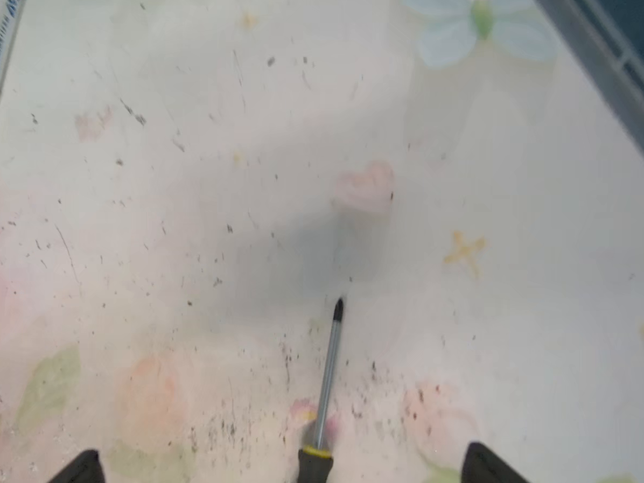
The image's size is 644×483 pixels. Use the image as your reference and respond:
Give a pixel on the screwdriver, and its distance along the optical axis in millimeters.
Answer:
(314, 477), 180 millimeters

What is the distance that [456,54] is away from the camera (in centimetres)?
26.7

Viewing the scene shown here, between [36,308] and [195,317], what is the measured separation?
0.10m

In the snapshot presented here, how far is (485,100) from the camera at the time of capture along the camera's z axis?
25.7cm

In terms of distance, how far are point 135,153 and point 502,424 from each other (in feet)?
0.88

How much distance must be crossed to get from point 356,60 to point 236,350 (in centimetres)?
20.1

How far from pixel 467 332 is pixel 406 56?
17.6 cm

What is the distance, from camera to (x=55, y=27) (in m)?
0.27

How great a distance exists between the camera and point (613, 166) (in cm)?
24.6

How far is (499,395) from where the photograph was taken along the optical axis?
0.673 ft

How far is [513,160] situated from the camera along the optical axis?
24.5 cm

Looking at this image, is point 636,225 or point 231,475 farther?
point 636,225

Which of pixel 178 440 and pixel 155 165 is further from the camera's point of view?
pixel 155 165

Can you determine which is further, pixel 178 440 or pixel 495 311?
pixel 495 311

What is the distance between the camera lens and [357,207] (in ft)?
0.76

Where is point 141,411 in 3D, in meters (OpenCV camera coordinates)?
(-0.104, 0.091, 0.193)

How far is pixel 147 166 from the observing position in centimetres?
23.6

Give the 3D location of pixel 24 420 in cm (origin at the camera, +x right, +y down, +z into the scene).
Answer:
(-17.5, 9.8, 18.8)
